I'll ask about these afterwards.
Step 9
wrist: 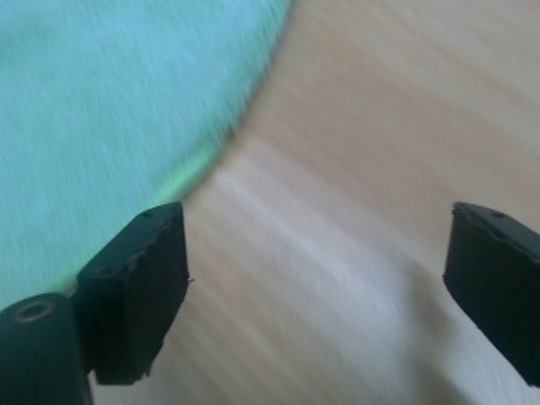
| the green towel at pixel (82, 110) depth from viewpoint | 165 mm |
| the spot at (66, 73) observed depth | 178 mm |
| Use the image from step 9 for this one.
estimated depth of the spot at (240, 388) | 109 mm |
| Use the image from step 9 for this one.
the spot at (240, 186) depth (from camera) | 141 mm |
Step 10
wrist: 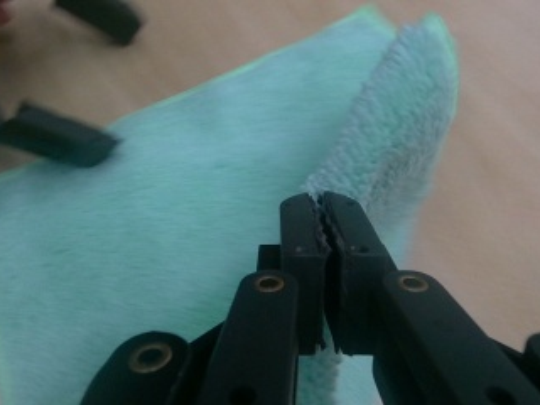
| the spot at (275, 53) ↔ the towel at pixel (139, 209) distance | 118 mm |
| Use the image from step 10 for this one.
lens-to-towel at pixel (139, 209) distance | 172 mm |
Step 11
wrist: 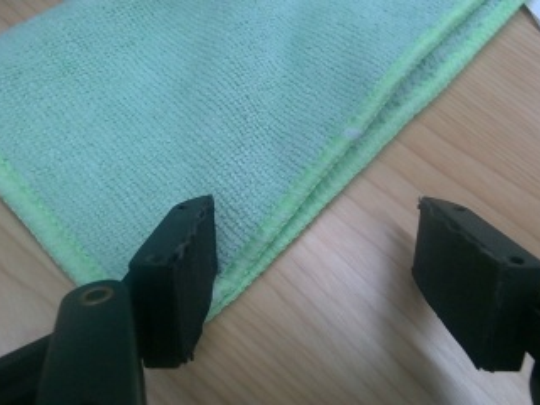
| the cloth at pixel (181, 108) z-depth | 131 mm |
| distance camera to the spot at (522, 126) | 125 mm |
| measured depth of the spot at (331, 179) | 119 mm |
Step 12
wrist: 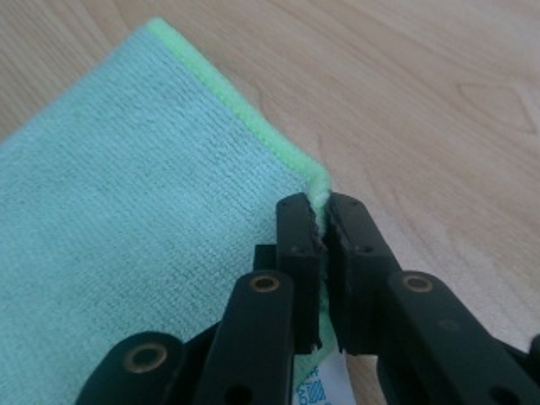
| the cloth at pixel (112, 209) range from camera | 101 mm |
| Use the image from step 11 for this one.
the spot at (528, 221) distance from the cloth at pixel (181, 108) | 121 mm |
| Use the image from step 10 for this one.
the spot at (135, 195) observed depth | 175 mm |
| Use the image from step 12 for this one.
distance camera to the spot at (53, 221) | 101 mm |
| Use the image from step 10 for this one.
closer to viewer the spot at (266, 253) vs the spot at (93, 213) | The spot at (266, 253) |
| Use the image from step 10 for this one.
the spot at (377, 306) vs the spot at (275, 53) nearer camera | The spot at (377, 306) |
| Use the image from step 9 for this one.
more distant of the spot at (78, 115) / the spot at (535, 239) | The spot at (78, 115) |
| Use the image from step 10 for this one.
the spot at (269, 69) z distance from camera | 207 mm |
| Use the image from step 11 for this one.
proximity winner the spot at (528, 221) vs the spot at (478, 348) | The spot at (478, 348) |
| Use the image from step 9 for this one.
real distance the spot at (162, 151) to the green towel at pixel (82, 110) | 47 mm |
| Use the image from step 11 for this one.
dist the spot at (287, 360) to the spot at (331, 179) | 56 mm |
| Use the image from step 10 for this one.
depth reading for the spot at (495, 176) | 177 mm |
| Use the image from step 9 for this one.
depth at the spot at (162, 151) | 151 mm |
